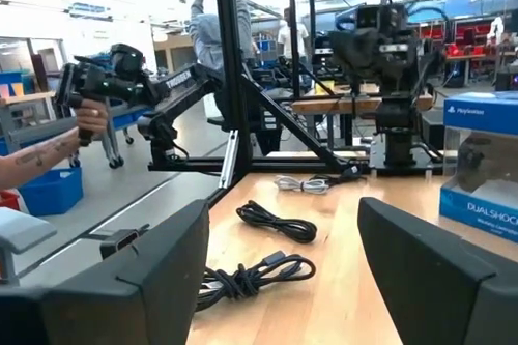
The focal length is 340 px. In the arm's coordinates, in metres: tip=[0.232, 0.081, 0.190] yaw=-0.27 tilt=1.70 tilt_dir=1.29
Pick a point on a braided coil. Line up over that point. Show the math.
Braided coil: pixel (254, 276)
Spot straight below the gripper: below the picture
Error right in the picture ≈ -0.031 m
Error up in the picture ≈ 0.237 m
Picture right, in the arm's axes = (cos(yaw), sin(yaw)) = (cos(-0.27), sin(-0.27)) = (0.964, -0.267)
Picture up, in the arm's axes = (-sin(yaw), cos(yaw)) = (0.267, 0.964)
Move = error right · picture right + error up · picture up = -0.031 · (0.964, -0.267) + 0.237 · (0.267, 0.964) = (0.033, 0.237) m
New position = tip + move = (0.232, 0.081) + (0.033, 0.237) = (0.265, 0.318) m
Distance to move = √(0.033² + 0.237²) = 0.239 m
Lined up already (within 0.02 m)? 0.239 ≥ 0.02, so no
